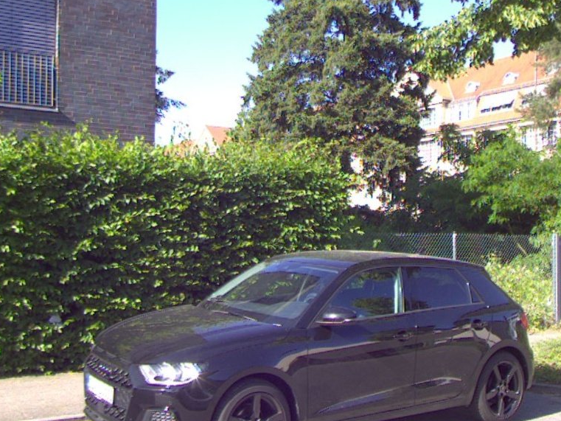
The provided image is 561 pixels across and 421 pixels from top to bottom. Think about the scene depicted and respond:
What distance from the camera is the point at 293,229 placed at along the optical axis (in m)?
9.46

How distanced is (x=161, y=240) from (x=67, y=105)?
6.50m

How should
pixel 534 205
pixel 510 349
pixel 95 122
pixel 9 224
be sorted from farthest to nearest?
pixel 534 205 > pixel 95 122 > pixel 9 224 > pixel 510 349

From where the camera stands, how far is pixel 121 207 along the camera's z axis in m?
8.32

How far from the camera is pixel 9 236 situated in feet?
25.0

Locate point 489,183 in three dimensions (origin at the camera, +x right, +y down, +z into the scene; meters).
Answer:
(5.97, -0.73, 21.27)

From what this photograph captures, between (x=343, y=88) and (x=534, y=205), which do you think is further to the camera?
(x=343, y=88)

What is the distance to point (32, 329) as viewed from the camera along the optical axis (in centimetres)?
770

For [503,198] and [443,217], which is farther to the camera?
[443,217]

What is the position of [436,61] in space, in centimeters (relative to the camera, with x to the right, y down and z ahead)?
(163, -150, 777)

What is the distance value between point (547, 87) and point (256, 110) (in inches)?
715

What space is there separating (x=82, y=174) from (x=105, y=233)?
27.1 inches

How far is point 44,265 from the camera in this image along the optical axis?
7991mm

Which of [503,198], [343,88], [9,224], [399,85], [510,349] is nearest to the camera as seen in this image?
[510,349]

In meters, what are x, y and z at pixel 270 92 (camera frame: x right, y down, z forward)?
(-0.56, -5.74, 37.00)

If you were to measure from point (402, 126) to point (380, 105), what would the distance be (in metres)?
1.57

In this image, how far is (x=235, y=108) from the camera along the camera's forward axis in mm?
43368

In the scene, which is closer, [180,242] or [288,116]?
[180,242]

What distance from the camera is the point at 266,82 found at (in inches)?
1454

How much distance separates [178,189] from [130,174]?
589mm

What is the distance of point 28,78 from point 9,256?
704cm

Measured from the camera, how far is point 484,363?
621cm

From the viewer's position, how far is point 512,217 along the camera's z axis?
24.1 meters
